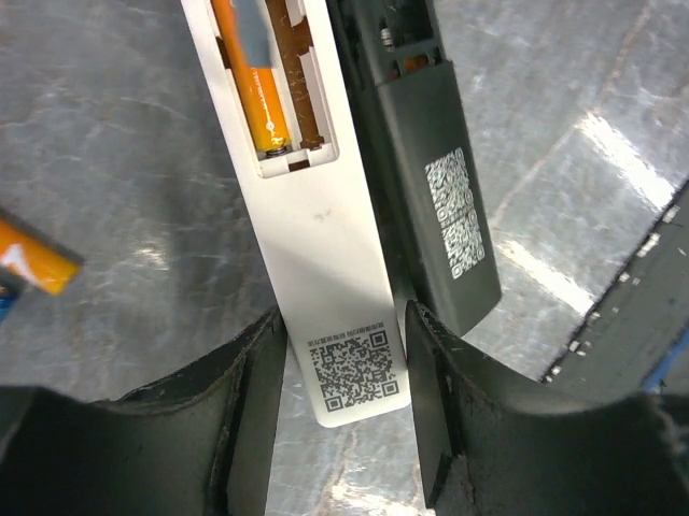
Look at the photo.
What's the distance from the claw tips to the blue battery near (8,295)?
=> Approx. 10.2 cm
How far away is the orange cylindrical battery near (256,88) from the hand's fingertips?
=> Approx. 7.8 cm
